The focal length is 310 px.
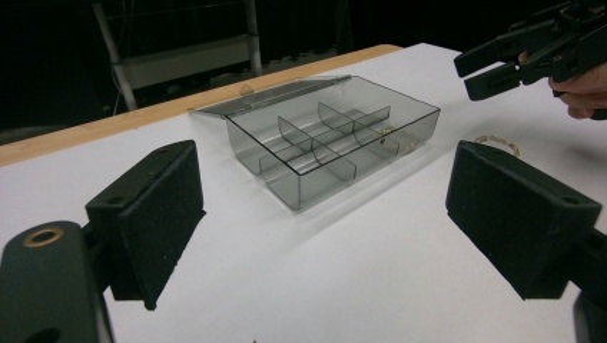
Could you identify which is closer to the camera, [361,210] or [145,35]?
[361,210]

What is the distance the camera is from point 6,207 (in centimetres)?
27.2

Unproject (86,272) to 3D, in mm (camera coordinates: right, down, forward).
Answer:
(-39, 18, 55)

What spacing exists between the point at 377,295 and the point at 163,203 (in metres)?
0.165

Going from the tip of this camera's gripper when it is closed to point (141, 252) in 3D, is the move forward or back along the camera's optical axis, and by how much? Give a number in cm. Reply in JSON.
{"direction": "back", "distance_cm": 4.0}

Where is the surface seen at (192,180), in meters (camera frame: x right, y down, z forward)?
(-0.034, 0.003, 0.096)

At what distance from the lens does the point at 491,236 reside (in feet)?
0.278

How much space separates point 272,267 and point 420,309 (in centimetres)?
10.0

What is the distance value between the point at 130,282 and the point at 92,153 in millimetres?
335

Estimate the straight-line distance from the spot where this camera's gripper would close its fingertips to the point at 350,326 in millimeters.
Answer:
118

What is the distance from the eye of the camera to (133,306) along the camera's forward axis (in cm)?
19.7

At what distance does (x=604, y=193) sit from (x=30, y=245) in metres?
0.393

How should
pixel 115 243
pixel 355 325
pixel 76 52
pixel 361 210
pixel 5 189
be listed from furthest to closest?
pixel 76 52
pixel 5 189
pixel 361 210
pixel 355 325
pixel 115 243

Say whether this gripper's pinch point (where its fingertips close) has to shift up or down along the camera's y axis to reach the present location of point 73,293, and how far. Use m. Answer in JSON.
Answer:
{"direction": "down", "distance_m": 0.018}

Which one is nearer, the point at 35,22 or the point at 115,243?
the point at 115,243

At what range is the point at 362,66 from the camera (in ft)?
1.868

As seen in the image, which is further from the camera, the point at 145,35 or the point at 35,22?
the point at 145,35

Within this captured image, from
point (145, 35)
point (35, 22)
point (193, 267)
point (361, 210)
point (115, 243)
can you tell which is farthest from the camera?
point (145, 35)

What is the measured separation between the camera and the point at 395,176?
30.3 cm

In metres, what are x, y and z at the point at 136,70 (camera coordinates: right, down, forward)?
(-0.838, -0.508, 1.551)

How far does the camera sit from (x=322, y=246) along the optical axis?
0.771 feet

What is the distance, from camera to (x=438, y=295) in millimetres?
201

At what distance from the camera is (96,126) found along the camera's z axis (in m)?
0.423

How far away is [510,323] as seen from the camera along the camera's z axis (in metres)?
0.185

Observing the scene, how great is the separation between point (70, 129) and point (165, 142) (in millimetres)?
171

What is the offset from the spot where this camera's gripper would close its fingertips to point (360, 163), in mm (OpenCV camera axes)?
(40, -9, 164)

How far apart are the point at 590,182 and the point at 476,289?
195 millimetres
